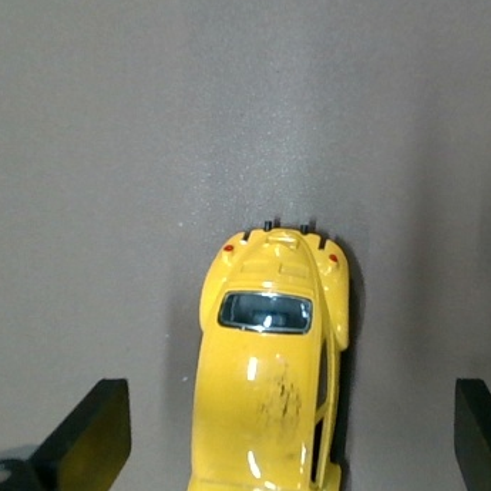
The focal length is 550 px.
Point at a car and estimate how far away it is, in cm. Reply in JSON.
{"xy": [275, 292], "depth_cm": 14.5}
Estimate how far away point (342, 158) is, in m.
0.178
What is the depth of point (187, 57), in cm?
18.3
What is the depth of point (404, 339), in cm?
17.6
